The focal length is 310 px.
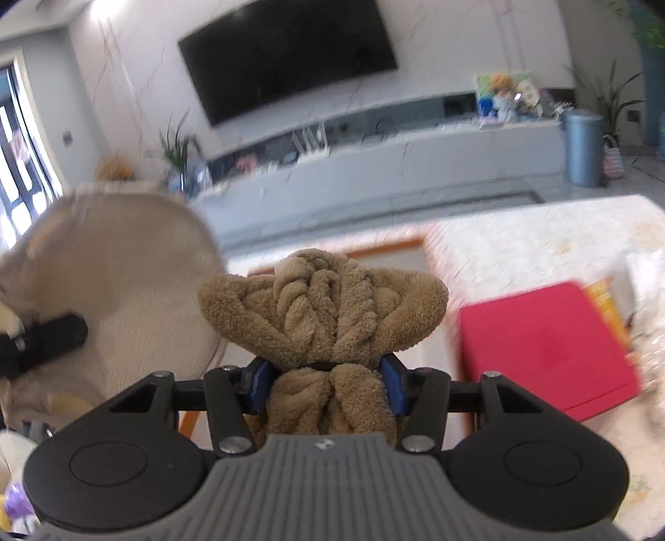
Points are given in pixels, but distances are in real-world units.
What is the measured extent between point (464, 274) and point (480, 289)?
3.7 centimetres

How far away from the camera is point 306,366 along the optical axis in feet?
0.366

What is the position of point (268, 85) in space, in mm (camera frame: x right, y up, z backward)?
(-331, 1065, -1452)

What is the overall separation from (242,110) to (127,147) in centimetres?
104.9

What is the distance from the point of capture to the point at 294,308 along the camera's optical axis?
11.7 cm

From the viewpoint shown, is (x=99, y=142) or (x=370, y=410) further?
(x=99, y=142)

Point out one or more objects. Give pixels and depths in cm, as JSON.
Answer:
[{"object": "brown plush slipper", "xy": [322, 310], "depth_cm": 12.0}]

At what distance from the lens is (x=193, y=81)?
1.448 metres

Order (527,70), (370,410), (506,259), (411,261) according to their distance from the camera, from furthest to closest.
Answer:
(527,70), (506,259), (411,261), (370,410)

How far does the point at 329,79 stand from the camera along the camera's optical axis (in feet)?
4.592

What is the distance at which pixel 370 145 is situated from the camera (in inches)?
59.89

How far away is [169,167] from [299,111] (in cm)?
102.1

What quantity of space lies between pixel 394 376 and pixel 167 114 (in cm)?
221.3

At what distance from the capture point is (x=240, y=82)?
4.753 ft

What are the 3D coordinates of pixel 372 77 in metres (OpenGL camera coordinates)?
(0.241, 1.110, -1.443)

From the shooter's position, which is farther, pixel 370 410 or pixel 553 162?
pixel 553 162

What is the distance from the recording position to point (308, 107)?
5.243 feet

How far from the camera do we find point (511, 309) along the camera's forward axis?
0.200 meters
